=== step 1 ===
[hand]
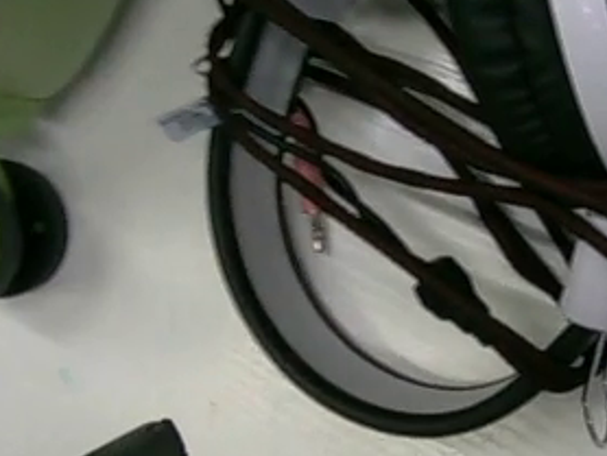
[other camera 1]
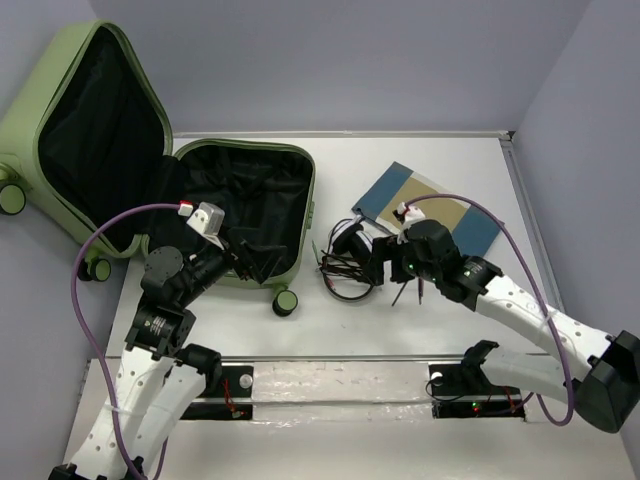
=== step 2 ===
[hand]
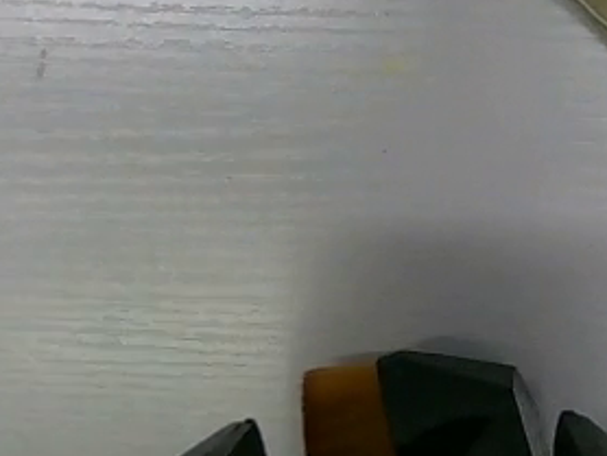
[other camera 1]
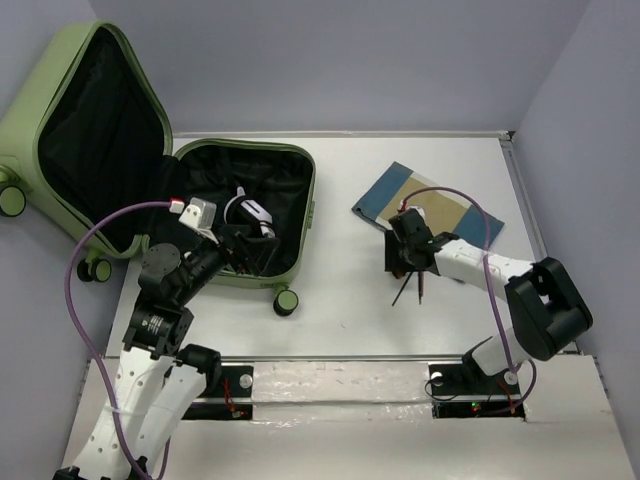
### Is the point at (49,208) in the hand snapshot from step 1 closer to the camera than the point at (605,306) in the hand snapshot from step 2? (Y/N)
N.

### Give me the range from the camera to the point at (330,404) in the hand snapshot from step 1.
Around 278 millimeters.

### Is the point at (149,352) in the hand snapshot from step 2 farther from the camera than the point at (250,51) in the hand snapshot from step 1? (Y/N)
N.

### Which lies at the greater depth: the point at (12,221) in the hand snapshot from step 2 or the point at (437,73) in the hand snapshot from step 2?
The point at (12,221) in the hand snapshot from step 2.

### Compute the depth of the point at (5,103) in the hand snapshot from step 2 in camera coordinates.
Around 175 millimeters.

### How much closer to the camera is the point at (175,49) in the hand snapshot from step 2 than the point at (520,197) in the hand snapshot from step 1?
48 millimeters.

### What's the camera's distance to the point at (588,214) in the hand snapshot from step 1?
Around 202 millimeters.

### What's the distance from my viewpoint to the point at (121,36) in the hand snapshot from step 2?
Around 167 millimeters.

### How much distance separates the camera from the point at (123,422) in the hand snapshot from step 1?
Around 350 millimeters.

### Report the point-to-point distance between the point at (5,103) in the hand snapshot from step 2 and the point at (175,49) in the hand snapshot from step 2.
Around 35 millimeters.

